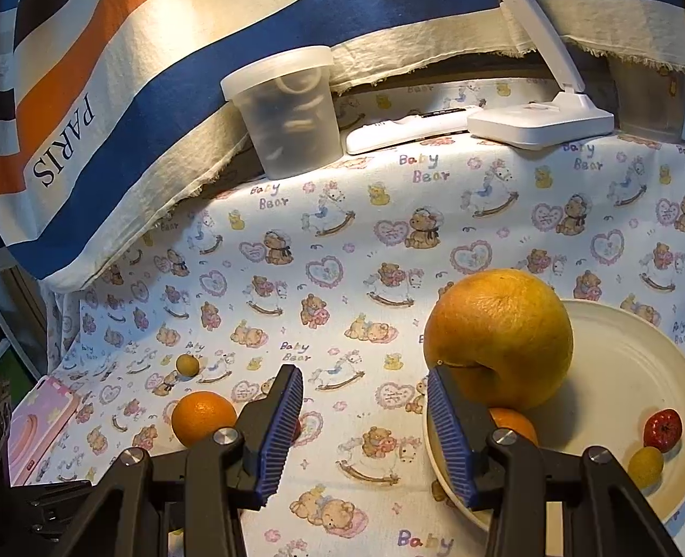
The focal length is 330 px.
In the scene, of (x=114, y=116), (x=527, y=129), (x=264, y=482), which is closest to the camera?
(x=264, y=482)

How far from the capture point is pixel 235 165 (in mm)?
322

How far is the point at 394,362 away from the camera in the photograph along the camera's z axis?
0.261 meters

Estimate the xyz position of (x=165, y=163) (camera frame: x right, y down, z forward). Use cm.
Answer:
(-15.8, -10.2, 25.2)

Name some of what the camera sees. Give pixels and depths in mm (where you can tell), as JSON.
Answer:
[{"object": "red fruit", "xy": [662, 429]}, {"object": "cream plate", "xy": [651, 349]}, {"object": "grapefruit", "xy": [501, 336], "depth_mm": 141}, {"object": "small orange", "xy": [519, 421], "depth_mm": 139}]

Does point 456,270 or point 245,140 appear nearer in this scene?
point 456,270

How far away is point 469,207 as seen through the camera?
0.794 ft

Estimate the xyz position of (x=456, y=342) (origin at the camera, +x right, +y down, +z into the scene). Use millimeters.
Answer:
(57, 32, 157)

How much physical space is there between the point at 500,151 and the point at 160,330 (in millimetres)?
431

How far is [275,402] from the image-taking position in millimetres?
95

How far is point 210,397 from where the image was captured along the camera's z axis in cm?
21.4

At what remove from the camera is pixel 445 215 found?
0.822 ft

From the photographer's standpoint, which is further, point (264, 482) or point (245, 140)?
point (245, 140)

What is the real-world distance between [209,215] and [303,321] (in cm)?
14.1

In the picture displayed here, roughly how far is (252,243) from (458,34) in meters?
0.298

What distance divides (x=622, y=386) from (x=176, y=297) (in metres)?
0.450

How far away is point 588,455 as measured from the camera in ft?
0.192

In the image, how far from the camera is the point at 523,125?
0.622ft
